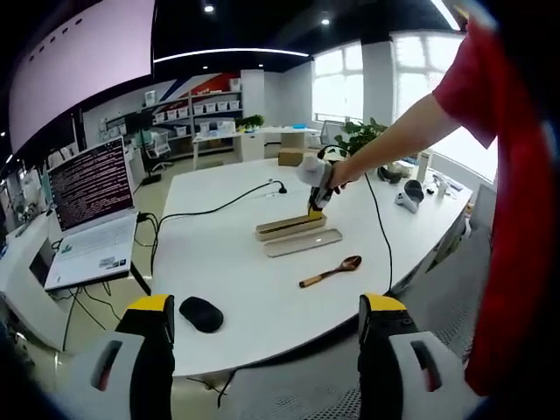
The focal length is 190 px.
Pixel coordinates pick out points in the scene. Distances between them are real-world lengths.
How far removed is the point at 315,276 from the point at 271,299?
12.1 cm

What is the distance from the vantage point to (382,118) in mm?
2315

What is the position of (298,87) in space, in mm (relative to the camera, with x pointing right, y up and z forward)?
(611, 3327, 4123)

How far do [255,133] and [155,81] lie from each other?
3422mm

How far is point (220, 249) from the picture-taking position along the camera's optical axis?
518 mm

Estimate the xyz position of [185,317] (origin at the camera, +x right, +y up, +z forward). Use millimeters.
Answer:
(-192, -222, 311)

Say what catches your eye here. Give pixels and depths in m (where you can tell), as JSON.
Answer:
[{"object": "black mouse", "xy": [200, 313], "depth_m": 0.308}, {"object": "open laptop", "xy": [87, 227]}, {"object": "case", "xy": [291, 227], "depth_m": 0.584}]

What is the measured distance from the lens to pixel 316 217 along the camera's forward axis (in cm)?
61.9

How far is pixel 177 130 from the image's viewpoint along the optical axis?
3774mm

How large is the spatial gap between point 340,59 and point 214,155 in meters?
3.525

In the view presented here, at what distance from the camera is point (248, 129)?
2.976 meters

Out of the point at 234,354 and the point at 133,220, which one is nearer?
the point at 234,354

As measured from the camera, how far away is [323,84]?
3.358 metres

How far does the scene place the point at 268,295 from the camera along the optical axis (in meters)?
0.387

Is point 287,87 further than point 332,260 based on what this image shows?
Yes

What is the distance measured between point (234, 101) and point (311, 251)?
4853mm

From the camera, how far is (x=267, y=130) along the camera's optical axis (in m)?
2.925

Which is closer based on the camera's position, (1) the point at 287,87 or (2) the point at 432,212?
(2) the point at 432,212
